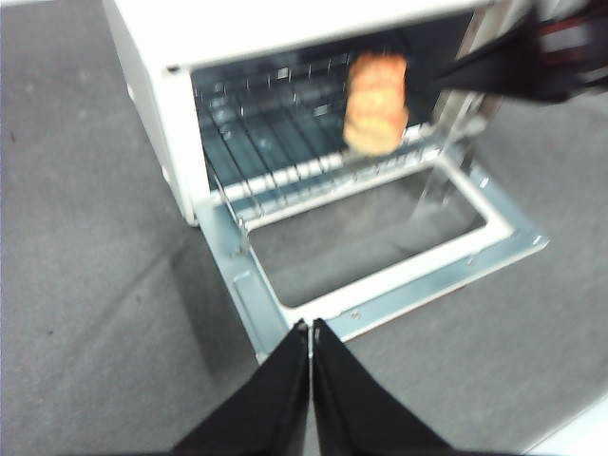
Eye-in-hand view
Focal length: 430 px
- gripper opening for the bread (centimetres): 5.4
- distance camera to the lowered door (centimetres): 35.8
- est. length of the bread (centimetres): 9.0
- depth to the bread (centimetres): 38.2
